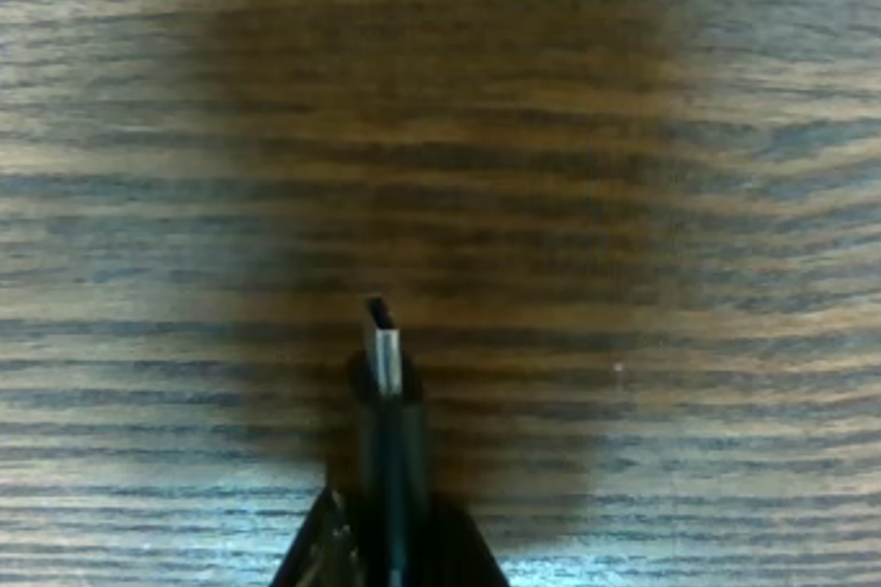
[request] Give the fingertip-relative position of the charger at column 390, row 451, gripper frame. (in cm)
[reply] 0.2 cm left, then 1.3 cm up, then 0.1 cm back
